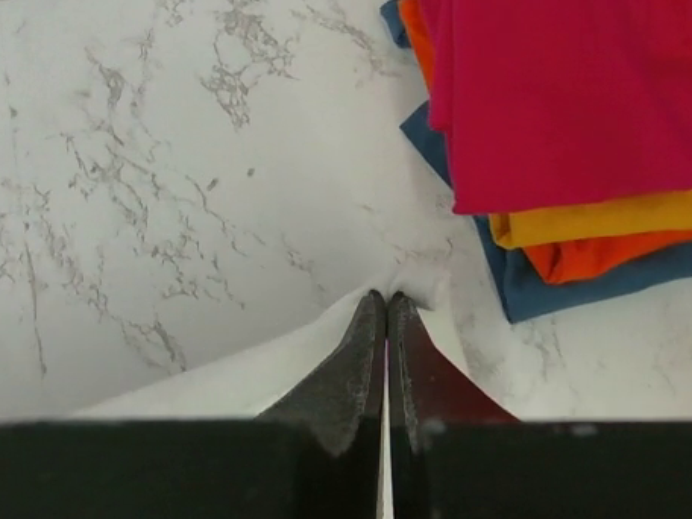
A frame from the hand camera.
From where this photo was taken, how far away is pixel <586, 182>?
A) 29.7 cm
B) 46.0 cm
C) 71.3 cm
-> A) 29.7 cm
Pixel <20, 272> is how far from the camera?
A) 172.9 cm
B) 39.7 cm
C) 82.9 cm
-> B) 39.7 cm
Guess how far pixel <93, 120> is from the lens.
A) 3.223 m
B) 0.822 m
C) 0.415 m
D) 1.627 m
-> C) 0.415 m
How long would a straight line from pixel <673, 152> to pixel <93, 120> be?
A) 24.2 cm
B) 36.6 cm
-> B) 36.6 cm
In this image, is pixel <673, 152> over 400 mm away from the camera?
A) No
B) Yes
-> A) No
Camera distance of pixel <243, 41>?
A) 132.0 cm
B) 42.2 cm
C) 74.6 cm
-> B) 42.2 cm
